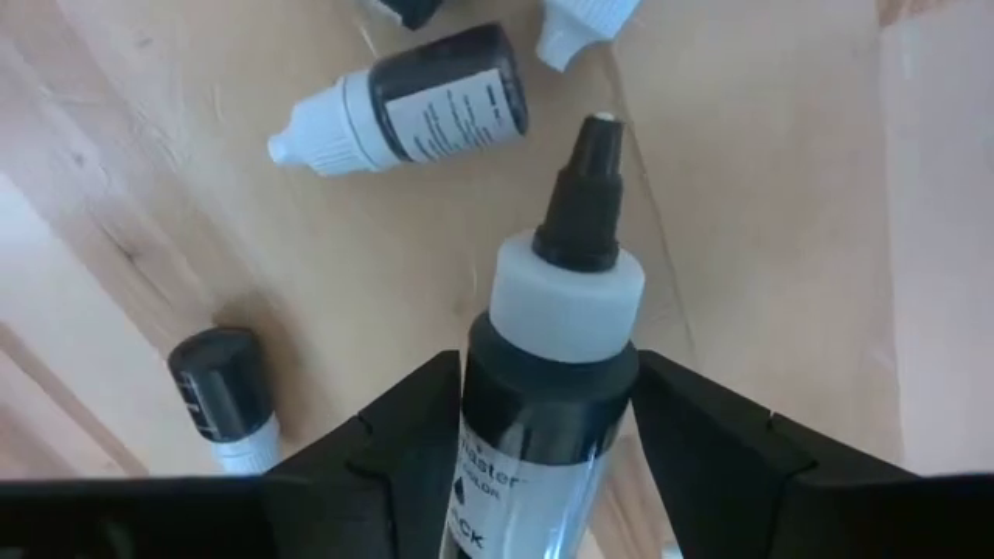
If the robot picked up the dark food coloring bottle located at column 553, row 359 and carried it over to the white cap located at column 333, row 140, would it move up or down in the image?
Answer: up
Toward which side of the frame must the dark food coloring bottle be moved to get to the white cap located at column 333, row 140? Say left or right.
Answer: left
